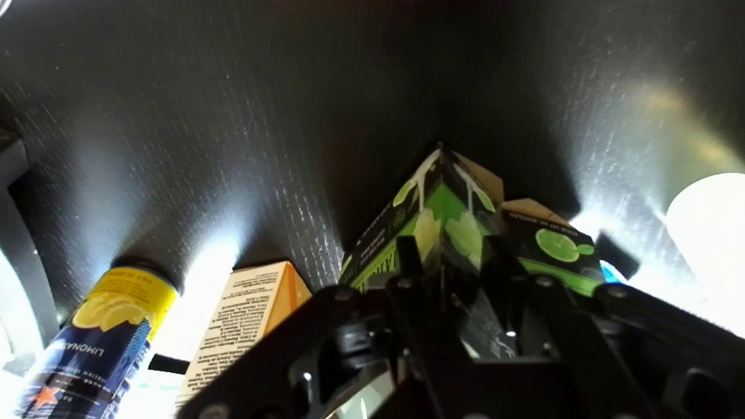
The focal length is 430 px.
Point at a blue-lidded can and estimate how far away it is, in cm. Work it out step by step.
Pixel: (78, 377)
Opposite edges: (60, 330), (134, 373)
Size in the image = sqrt((134 - 60)**2 + (373 - 330)**2) = 86 px
Actual size ~ 5.1 cm
Depth = focal length * actual size / size in the image = 430 * 5.1 / 86 = 25.5 cm
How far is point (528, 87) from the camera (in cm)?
20.3
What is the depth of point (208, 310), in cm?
34.3
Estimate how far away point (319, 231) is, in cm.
27.6
